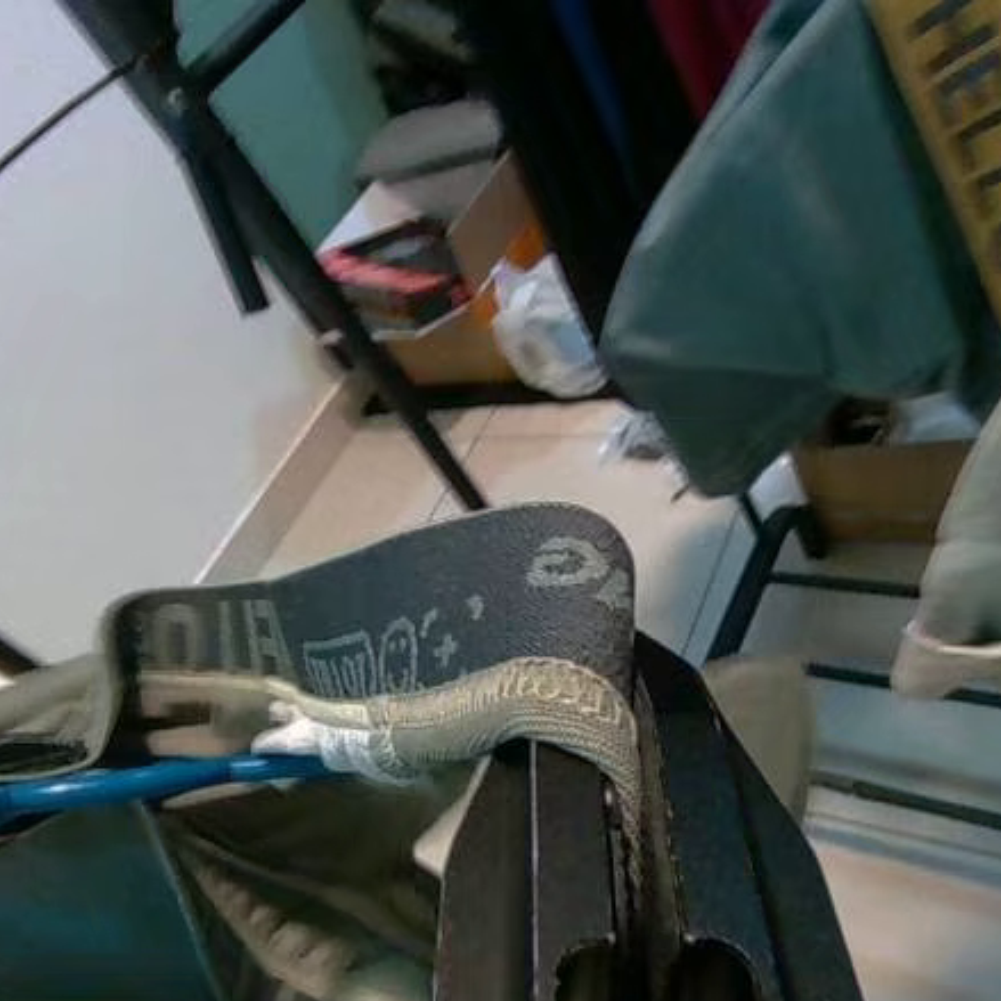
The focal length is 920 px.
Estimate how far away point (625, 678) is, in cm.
8.5
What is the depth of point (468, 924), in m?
0.066
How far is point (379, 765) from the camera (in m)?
0.102
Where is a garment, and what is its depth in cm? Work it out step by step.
Position in the image: (801, 272)
Edges: (607, 320), (938, 182)
Apparent size = √((938 - 607)² + (320 - 182)²) = 359 px
Actual size ≈ 10.4 cm
Distance = focal length · actual size / apparent size = 920 · 10.4 / 359 = 26.7 cm
